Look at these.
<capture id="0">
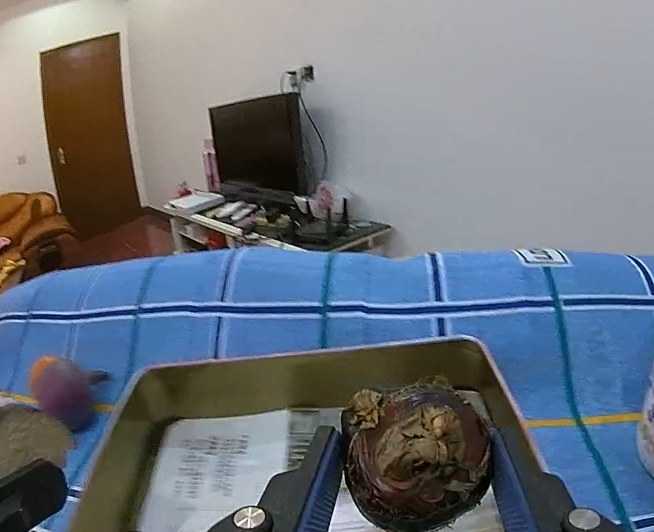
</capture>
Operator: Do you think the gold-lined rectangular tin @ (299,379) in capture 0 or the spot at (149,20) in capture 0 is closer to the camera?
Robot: the gold-lined rectangular tin @ (299,379) in capture 0
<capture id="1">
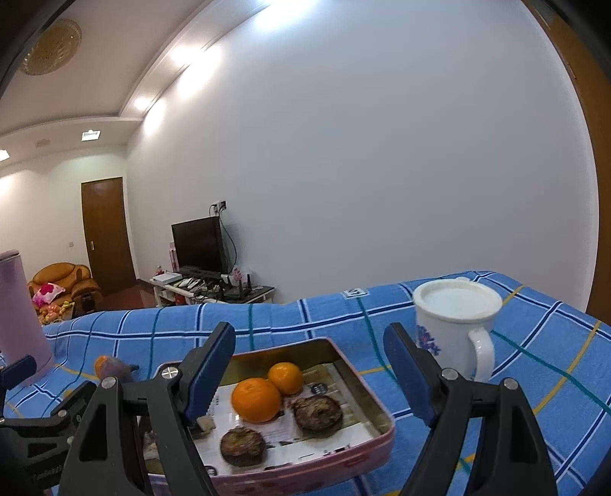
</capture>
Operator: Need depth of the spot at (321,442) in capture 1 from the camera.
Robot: approx. 0.158 meters
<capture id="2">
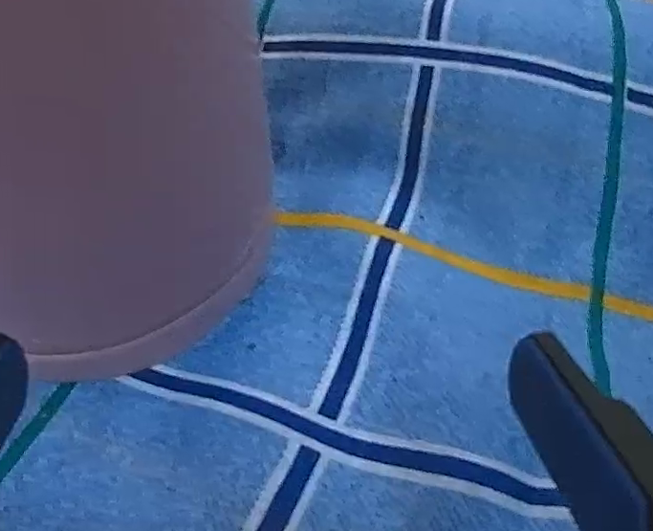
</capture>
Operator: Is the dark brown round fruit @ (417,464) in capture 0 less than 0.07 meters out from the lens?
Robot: nope
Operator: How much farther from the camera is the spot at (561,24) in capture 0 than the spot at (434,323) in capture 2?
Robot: 0.685 meters
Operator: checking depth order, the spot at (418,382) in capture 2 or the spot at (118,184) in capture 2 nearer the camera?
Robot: the spot at (118,184) in capture 2
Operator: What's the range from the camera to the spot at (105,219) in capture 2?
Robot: approx. 0.132 meters
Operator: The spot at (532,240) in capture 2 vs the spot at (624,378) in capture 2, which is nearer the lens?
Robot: the spot at (624,378) in capture 2
